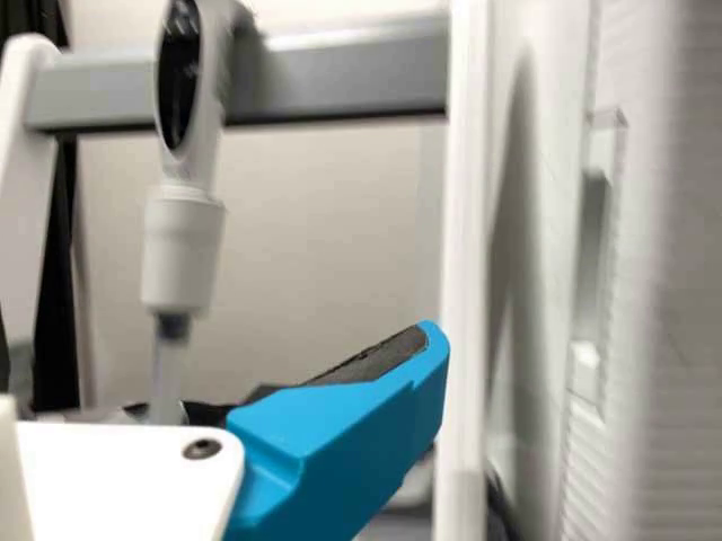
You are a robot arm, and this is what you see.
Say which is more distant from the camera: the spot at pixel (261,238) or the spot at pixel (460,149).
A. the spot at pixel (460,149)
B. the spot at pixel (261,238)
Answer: B
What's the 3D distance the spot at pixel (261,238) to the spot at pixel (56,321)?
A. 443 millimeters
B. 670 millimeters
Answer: A
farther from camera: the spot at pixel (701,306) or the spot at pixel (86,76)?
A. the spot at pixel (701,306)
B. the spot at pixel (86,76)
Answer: B
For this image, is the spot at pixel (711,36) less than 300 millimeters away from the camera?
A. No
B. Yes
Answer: B
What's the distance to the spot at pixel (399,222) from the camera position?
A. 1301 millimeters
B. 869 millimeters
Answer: B
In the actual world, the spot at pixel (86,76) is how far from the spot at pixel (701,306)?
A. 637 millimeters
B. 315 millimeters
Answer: B
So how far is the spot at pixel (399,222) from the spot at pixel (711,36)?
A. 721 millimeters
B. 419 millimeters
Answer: A
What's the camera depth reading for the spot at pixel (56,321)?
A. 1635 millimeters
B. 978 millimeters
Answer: B
